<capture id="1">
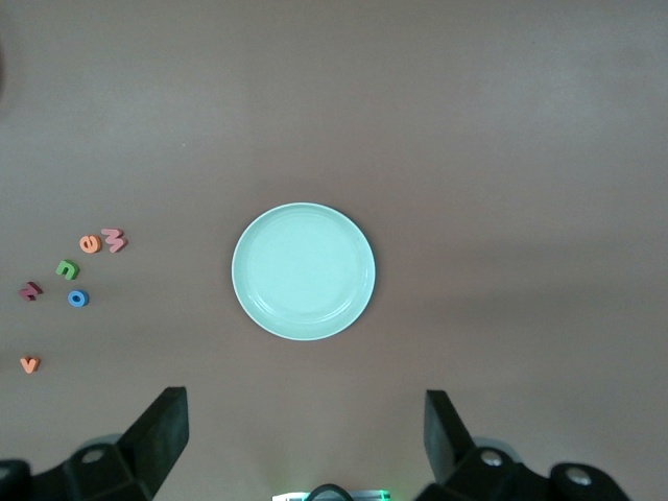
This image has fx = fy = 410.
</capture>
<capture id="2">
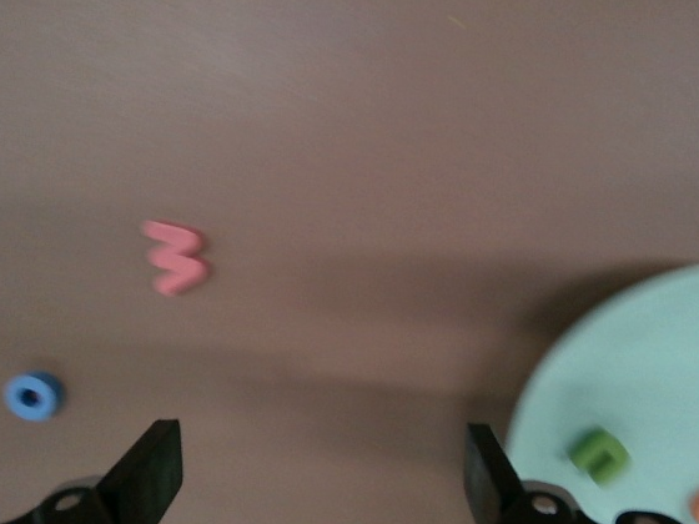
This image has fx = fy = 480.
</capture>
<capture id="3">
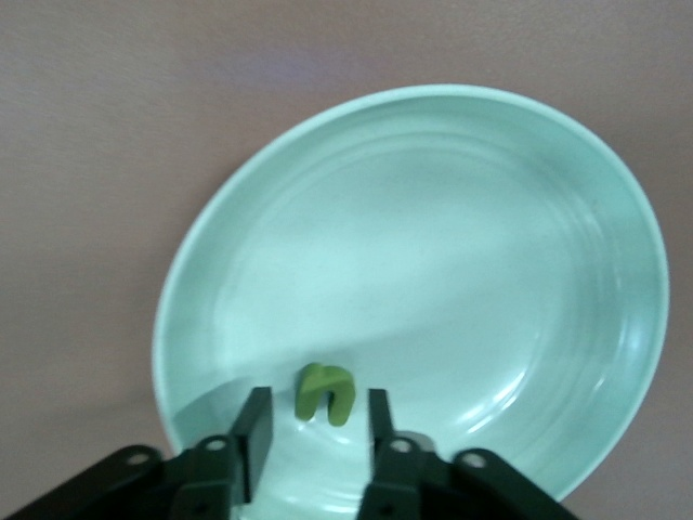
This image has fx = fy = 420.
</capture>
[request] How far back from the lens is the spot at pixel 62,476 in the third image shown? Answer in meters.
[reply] roughly 0.177 m
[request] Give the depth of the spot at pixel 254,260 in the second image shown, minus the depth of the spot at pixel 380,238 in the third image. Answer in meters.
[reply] 0.076 m
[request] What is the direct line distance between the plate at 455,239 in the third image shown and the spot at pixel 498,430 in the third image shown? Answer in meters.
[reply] roughly 0.096 m
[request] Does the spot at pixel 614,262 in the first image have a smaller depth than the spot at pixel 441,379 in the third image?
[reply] no
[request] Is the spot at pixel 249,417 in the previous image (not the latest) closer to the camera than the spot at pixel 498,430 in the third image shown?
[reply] no
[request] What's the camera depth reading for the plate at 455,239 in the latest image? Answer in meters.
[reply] roughly 0.167 m
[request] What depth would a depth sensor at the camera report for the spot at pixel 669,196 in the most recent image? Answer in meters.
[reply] roughly 0.180 m
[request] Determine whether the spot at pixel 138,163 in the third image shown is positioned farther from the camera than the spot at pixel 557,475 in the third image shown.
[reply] no
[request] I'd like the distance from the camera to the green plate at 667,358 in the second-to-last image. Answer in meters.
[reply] roughly 0.234 m
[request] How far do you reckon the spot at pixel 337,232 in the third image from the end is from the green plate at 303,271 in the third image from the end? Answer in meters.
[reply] roughly 0.076 m
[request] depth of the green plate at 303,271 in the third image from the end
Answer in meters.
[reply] roughly 0.580 m
